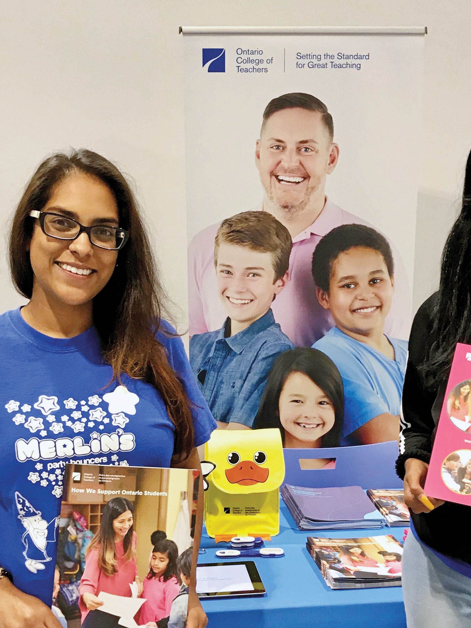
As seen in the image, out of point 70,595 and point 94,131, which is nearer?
point 70,595

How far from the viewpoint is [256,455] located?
1628 millimetres

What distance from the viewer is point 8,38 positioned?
3.17 meters

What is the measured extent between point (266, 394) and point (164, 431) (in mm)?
1962

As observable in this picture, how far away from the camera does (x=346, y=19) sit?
3279 mm

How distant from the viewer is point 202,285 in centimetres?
291

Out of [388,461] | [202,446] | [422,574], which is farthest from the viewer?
[388,461]

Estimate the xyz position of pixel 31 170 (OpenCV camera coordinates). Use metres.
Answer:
(-0.92, -0.63, 3.25)

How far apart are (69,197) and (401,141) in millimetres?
2132

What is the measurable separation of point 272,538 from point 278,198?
1.57 m

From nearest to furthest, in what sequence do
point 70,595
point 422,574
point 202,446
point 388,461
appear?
point 70,595 → point 422,574 → point 202,446 → point 388,461

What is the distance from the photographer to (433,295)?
52.8 inches

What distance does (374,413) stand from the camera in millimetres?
2961

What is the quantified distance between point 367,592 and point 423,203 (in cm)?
235

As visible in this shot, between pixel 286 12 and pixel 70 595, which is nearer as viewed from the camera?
pixel 70 595

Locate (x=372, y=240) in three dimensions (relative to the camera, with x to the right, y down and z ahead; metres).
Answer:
(0.58, -0.30, 2.92)

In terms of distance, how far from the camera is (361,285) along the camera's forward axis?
2.92m

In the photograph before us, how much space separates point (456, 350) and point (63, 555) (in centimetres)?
74

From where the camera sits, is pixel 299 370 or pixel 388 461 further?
pixel 299 370

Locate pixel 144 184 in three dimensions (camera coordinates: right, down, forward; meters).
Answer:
(-0.41, -0.58, 3.28)

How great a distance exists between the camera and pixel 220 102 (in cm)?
285

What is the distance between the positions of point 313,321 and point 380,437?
59 cm

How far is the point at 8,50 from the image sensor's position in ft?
10.4
